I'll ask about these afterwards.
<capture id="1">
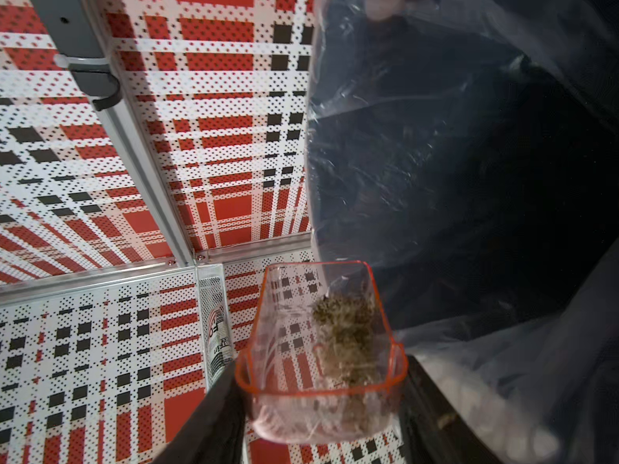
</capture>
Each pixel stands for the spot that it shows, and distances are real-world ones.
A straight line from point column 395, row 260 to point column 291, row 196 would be 39.1 cm long.
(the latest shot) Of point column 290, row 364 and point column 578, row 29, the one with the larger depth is point column 578, row 29.
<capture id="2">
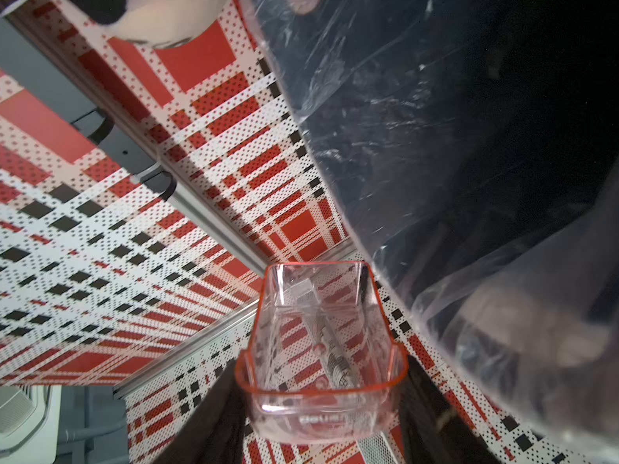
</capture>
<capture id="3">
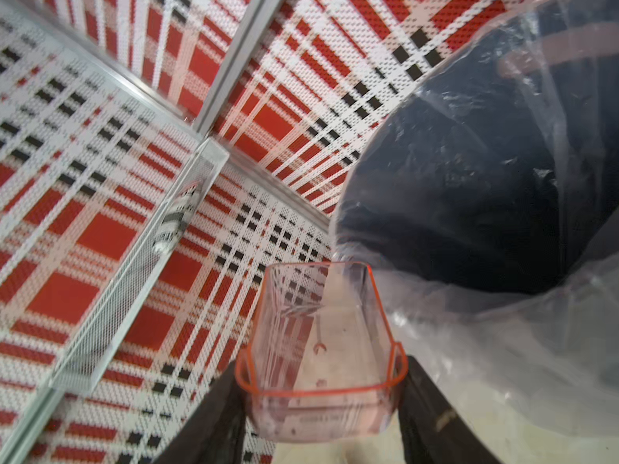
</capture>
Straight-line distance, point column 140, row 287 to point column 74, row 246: 13.8 cm.
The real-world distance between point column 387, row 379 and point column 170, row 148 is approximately 67.7 cm.
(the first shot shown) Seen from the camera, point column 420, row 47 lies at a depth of 16.7 cm.
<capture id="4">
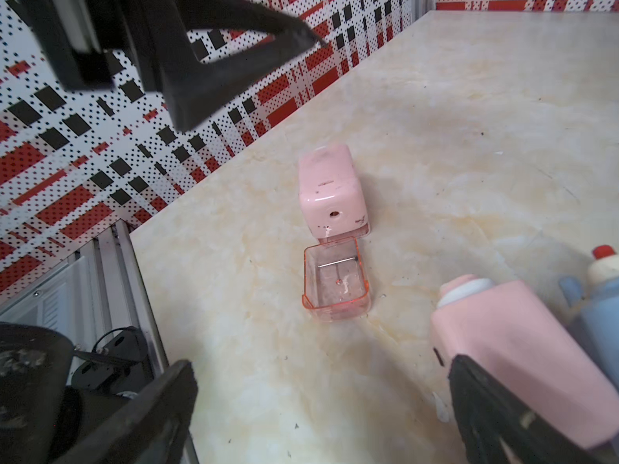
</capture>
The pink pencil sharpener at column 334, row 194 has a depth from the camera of 21.7 cm.
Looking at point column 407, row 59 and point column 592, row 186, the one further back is point column 407, row 59.
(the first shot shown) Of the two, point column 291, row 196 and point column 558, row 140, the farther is point column 291, row 196.
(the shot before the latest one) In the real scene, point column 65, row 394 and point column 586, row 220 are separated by 73.3 cm, point to point.
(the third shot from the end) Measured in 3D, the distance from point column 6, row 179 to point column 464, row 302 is 42.9 cm.
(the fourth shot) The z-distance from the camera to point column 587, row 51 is 33.3 cm.
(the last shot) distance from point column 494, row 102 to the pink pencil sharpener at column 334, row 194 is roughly 28.0 cm
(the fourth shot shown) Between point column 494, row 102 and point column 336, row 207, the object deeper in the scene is point column 494, row 102.
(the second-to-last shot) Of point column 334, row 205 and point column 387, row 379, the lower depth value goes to point column 387, row 379.
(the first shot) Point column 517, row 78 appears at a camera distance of 18.1 cm.
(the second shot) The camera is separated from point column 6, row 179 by 28.4 cm.
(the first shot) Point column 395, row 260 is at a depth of 20.8 cm.
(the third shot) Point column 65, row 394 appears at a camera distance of 45.1 cm.
